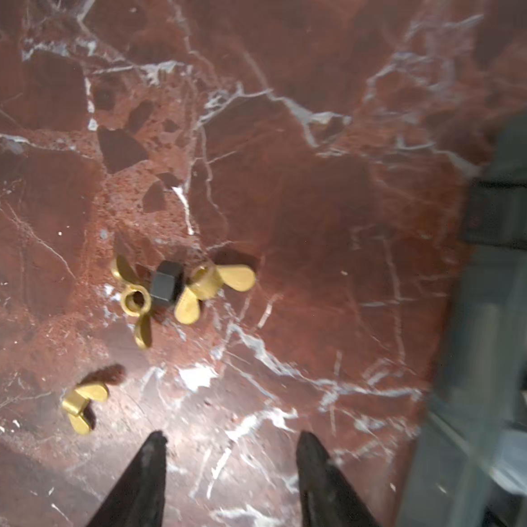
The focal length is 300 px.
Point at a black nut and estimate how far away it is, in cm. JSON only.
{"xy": [165, 287], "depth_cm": 15.7}
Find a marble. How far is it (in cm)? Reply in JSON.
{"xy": [30, 137], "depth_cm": 17.9}
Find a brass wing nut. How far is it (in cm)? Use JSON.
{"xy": [84, 394], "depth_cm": 17.4}
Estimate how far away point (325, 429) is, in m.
0.17
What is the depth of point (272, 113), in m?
0.17
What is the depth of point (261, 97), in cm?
16.5
